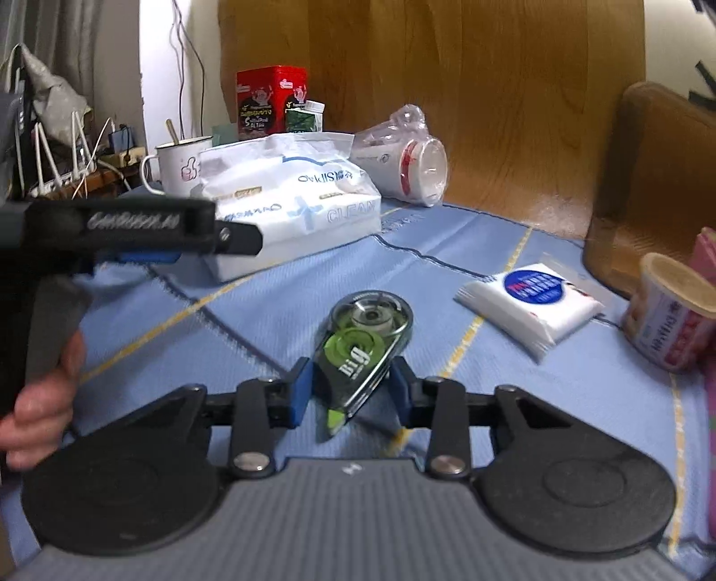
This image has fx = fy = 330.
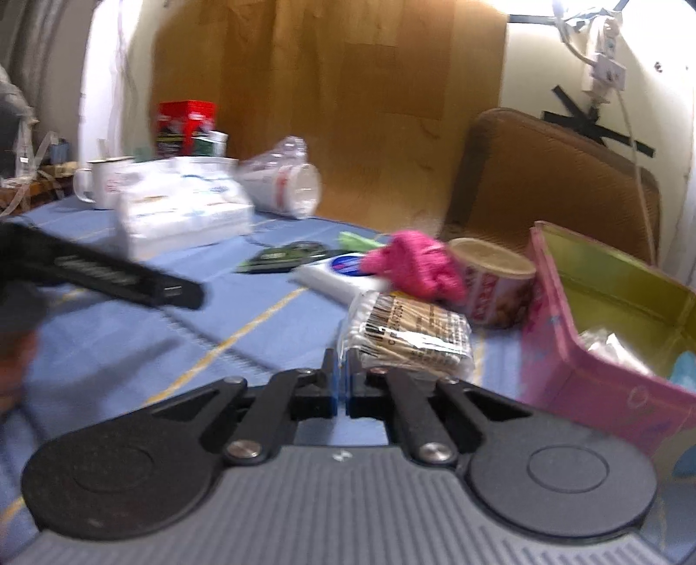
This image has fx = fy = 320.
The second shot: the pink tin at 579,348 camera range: 118 mm.
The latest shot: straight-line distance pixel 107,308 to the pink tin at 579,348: 306 mm.
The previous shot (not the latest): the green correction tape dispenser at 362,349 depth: 142 mm.
